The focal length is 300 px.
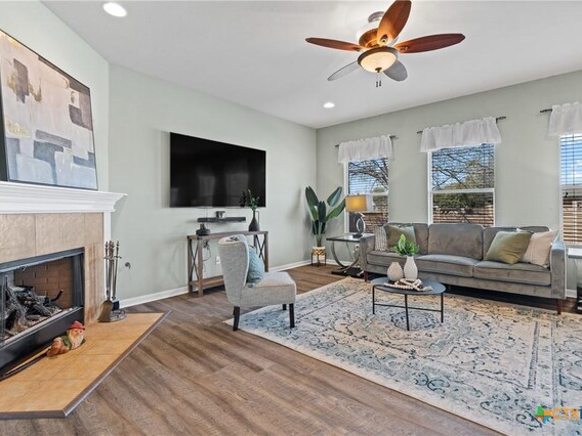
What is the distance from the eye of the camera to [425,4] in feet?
7.88

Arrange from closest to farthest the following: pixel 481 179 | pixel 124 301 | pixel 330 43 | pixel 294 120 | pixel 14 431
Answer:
pixel 14 431
pixel 330 43
pixel 124 301
pixel 481 179
pixel 294 120

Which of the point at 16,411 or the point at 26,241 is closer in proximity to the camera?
the point at 16,411

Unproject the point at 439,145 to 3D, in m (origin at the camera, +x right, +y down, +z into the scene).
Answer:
(2.34, -1.14, 4.64)

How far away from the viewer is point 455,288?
13.7ft

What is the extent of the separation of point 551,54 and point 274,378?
14.2ft

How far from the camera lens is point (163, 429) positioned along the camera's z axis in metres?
1.56

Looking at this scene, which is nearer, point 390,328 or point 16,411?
point 16,411

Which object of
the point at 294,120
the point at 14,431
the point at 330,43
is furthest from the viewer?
the point at 294,120

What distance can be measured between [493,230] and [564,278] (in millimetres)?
1046

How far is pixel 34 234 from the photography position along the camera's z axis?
2.15 m

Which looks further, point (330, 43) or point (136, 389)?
point (330, 43)

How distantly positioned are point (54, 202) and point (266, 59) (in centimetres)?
250

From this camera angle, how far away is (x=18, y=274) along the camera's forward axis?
2.38m

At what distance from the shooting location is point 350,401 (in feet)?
5.82

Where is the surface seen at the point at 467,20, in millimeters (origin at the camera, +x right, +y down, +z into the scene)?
(1578, -1760, 2624)

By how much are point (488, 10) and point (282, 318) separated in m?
3.35

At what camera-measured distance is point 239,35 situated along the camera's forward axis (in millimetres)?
2862

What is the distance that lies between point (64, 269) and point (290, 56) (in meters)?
3.08

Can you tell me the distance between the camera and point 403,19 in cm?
209

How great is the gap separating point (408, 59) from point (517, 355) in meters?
3.08

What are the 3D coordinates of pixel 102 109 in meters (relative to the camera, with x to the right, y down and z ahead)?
(-2.06, -1.20, 3.26)

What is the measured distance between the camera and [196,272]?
4.21 m
